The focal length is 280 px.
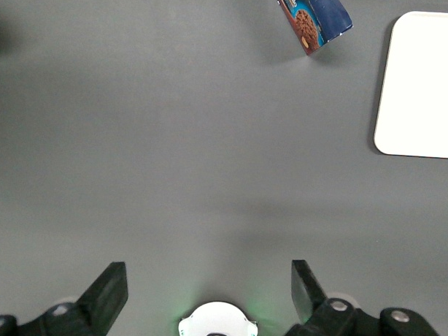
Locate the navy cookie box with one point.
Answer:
[313, 16]

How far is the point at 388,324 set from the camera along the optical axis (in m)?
0.09

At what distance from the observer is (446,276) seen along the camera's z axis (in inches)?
23.73

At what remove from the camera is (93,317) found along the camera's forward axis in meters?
0.11

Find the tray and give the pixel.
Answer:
(421, 87)

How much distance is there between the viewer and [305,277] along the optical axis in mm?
127

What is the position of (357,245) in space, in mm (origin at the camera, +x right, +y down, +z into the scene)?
(277, 162, 582)

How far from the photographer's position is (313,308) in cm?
11.1

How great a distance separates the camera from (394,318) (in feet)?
0.30

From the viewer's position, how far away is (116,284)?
13.6 cm

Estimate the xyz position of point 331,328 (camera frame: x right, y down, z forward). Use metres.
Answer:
(0.034, 0.051, 0.089)

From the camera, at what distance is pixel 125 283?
14.9cm
